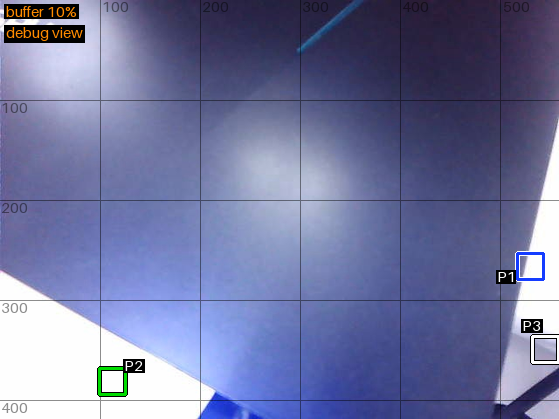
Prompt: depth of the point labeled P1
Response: around 124 millimeters

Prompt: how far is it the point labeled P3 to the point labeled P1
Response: around 24 millimeters

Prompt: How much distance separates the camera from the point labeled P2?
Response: around 165 millimeters

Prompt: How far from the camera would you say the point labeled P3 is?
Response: around 116 millimeters

